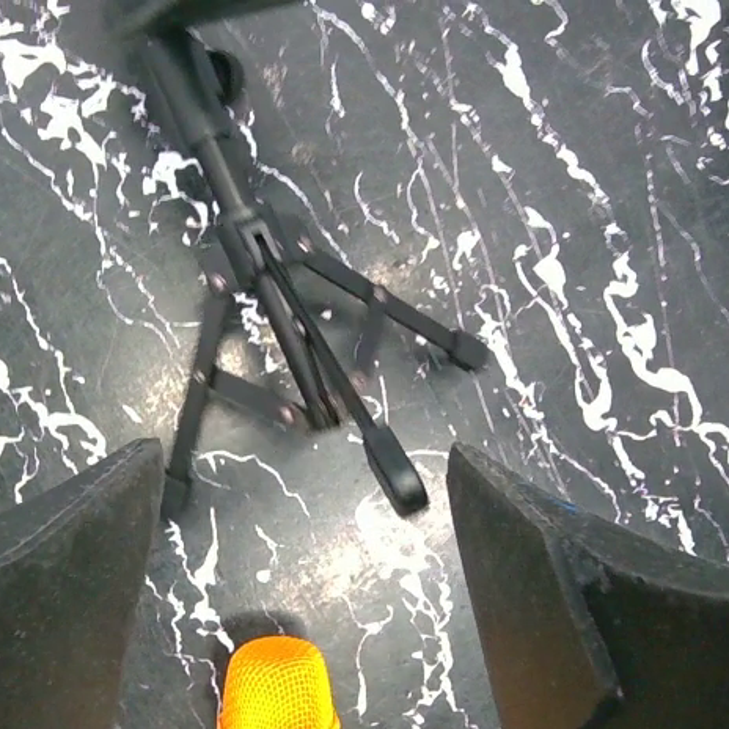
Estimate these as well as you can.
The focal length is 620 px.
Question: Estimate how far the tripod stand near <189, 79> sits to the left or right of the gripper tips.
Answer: 0.043 m left.

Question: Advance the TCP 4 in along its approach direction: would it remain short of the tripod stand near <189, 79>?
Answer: Yep.

